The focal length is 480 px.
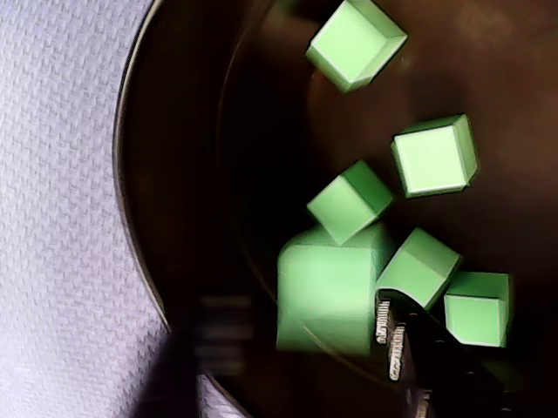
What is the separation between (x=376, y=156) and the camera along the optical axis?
0.648 feet

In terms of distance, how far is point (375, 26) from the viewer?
0.508ft

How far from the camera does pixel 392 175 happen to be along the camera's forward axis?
0.647 feet

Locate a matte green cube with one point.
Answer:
[324,297]
